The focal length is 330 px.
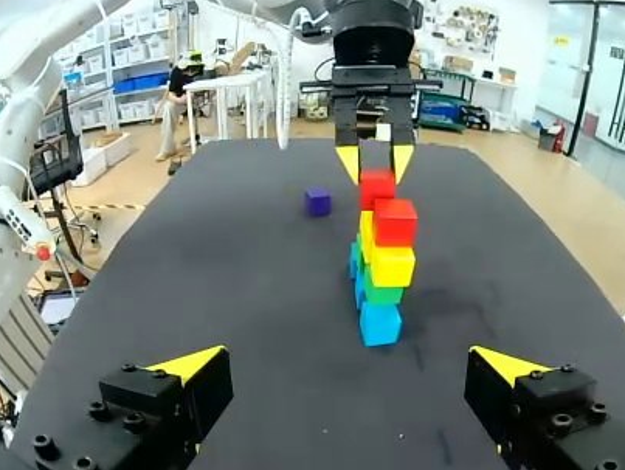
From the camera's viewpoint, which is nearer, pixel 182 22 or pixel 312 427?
pixel 312 427

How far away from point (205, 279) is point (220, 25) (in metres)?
4.240

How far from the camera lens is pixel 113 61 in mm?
3518

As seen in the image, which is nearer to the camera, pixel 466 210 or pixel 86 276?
pixel 466 210

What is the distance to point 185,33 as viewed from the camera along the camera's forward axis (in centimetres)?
345.3

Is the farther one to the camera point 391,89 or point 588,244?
point 588,244

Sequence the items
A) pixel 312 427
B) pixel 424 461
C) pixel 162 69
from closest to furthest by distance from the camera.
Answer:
1. pixel 424 461
2. pixel 312 427
3. pixel 162 69

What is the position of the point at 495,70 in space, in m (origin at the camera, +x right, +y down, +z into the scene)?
(2.549, -2.415, 3.753)

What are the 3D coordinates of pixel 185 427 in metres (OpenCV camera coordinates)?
(-0.035, 0.050, 0.071)

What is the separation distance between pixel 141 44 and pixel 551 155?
5586 mm

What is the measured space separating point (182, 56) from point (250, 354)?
257.8 cm

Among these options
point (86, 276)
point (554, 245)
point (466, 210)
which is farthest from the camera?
point (86, 276)

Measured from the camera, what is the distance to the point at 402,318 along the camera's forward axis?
0.311 metres

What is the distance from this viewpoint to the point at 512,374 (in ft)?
0.228

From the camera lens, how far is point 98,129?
3989 millimetres

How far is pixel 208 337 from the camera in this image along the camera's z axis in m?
0.292

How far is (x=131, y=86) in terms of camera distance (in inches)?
144.68

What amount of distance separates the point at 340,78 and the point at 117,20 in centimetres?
494.7

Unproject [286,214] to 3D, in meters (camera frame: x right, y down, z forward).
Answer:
(-0.039, -0.029, 0.480)

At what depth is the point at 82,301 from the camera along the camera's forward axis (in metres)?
0.321

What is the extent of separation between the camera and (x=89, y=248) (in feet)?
5.501

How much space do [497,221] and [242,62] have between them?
2557 millimetres

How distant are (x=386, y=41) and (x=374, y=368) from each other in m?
0.276
